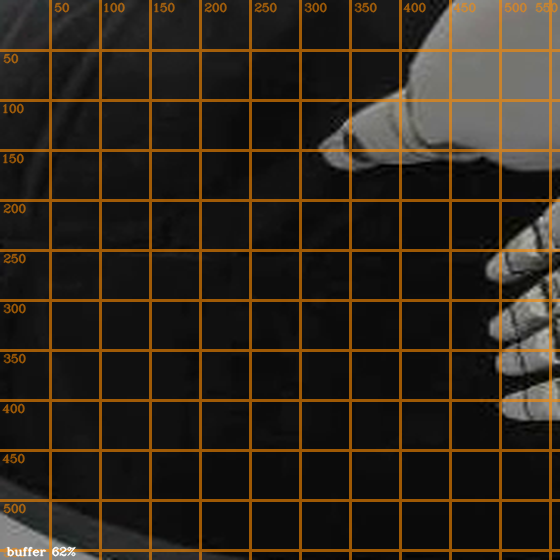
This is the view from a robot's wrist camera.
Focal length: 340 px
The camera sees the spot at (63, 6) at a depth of 101.0 cm.
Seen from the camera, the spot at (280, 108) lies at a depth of 66.0 cm.
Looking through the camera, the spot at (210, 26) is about 75.0 cm away.
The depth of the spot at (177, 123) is 73.8 cm.
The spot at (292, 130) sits 64.8 cm from the camera.
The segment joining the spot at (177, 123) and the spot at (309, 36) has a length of 33.0 cm.
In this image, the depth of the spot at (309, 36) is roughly 65.3 cm.
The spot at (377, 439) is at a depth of 57.3 cm.
